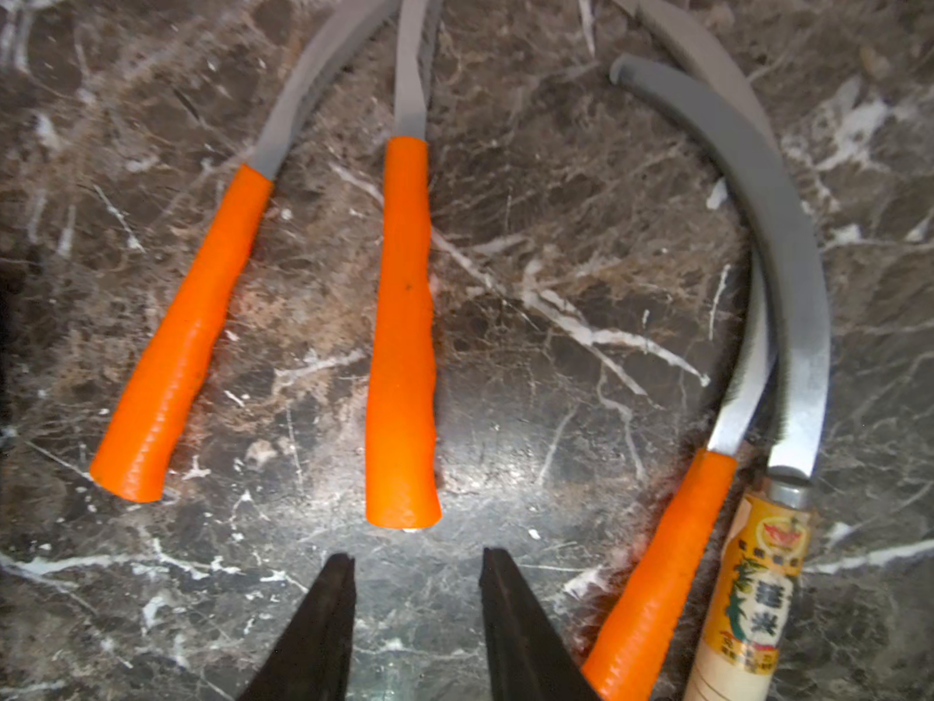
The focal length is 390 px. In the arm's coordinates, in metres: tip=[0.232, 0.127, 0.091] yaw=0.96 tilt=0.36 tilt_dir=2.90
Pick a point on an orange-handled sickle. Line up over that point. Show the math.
Orange-handled sickle: pixel (403, 505)
Spot straight below the gripper: (445, 444)
Gap right in the image: about -0.015 m
Gap up in the image: about -0.015 m
Image right, in the arm's axes = (cos(yaw), sin(yaw)) = (cos(0.96), sin(0.96)) = (0.574, 0.819)
Image up, in the arm's axes = (-sin(yaw), cos(yaw)) = (-0.819, 0.574)
Move = gap right * image right + gap up * image up = -0.015 * (0.574, 0.819) + (-0.015) * (-0.819, 0.574) = (0.004, -0.021) m
Goal = tip + move = (0.232, 0.127) + (0.004, -0.021) = (0.236, 0.106) m
Length of the move = sqrt(0.004^2 + (-0.021)^2) = 0.021 m
Lined up to begin with (within 0.02 m)? 0.021 >= 0.02, so no
